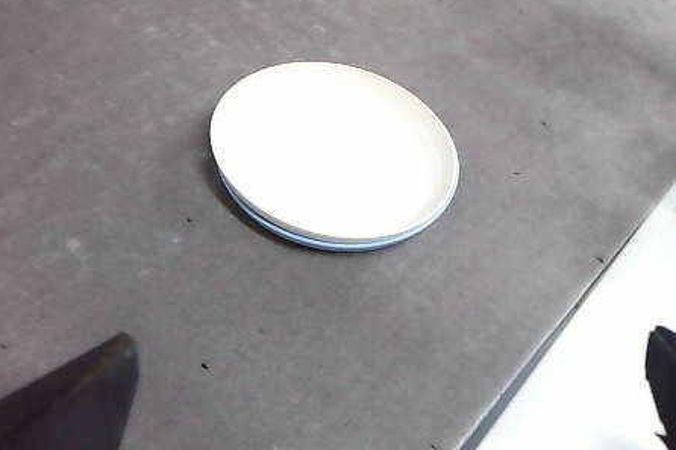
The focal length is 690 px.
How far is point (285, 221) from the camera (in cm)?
51.1
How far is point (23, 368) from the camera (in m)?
0.428
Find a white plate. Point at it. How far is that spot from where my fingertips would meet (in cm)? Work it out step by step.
Where the fingertips would meet: pixel (400, 349), depth ~ 12.3 cm
White plate: pixel (334, 153), depth ~ 57.7 cm
Forward = object depth - fingertip depth = 57.7 - 12.3 = 45.4 cm
Right of the fingertips ~ -5.2 cm
Down from the fingertips ~ -5.5 cm
Straight-line distance = sqrt(forward**2 + right**2 + down**2) = sqrt(45.4**2 + (-5.2)**2 + (-5.5)**2) = 46.0 cm
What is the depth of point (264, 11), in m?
0.715
